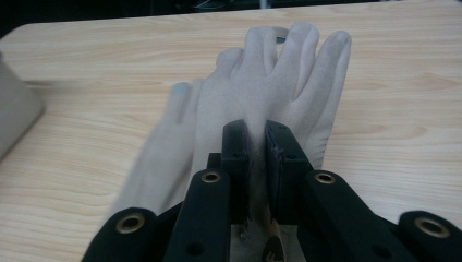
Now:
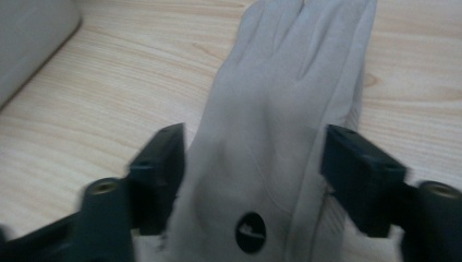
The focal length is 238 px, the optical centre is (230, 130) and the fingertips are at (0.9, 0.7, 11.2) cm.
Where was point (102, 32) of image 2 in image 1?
[60, 114]
